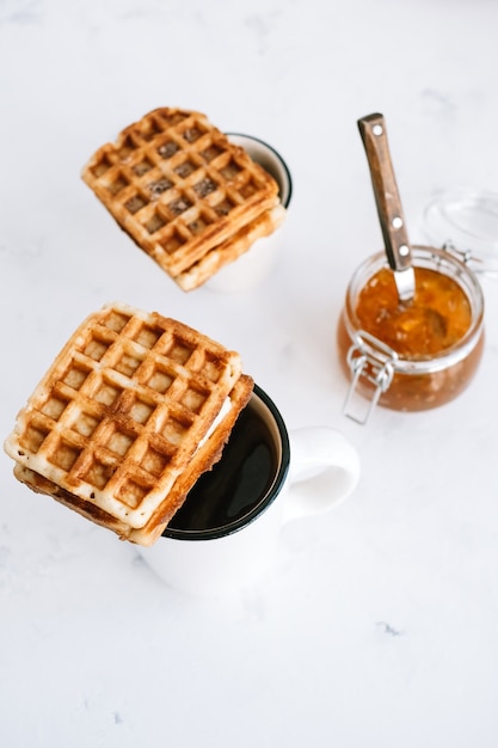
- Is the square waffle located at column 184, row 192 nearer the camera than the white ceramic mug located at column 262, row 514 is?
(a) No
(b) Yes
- (a) No
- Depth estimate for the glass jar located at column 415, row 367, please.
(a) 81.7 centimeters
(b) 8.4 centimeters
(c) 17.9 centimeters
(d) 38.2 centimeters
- (a) 81.7 centimeters
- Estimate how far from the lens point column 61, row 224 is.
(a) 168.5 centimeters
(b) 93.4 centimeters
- (b) 93.4 centimeters
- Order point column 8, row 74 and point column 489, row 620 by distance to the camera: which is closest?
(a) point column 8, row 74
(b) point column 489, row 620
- (b) point column 489, row 620
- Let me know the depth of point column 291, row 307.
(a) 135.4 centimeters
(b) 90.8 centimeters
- (b) 90.8 centimeters
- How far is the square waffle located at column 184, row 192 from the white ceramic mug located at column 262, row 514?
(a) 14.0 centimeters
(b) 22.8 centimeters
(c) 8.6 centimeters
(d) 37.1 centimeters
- (b) 22.8 centimeters
